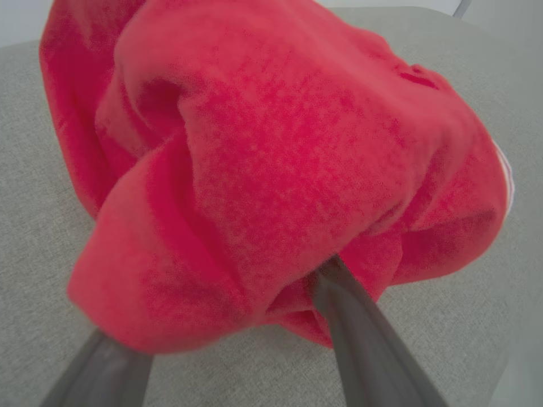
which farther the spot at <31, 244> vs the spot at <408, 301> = The spot at <408, 301>.
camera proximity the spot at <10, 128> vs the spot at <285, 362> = The spot at <285, 362>.
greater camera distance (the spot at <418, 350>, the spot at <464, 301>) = The spot at <464, 301>.
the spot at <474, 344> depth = 5.3 in.
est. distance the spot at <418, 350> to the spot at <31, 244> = 7.3 in.
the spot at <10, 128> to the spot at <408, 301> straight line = 9.5 in.
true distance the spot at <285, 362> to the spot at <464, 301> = 4.2 in.
